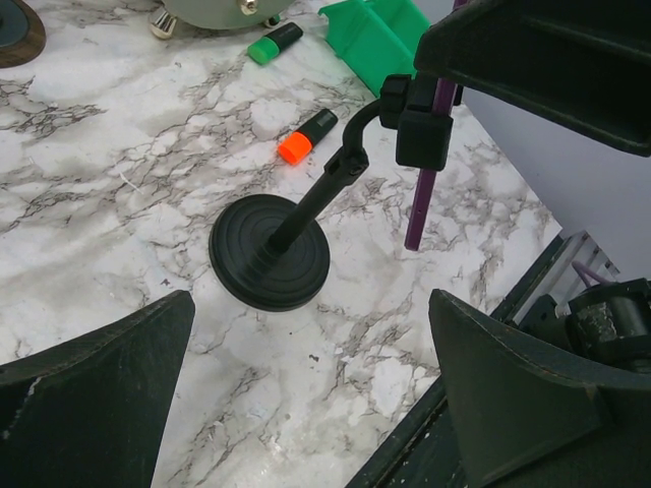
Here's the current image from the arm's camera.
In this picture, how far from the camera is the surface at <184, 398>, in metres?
The depth is 0.282 m.
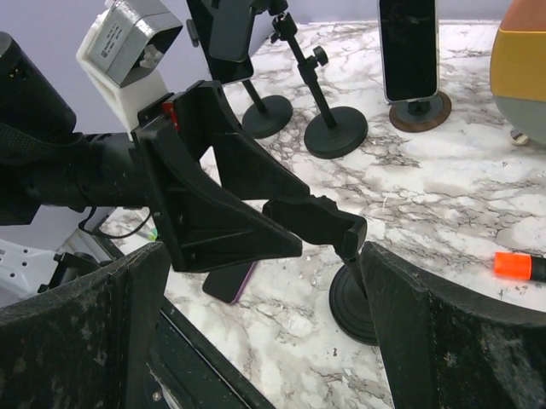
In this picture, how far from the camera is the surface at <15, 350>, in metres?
The depth is 0.063 m.
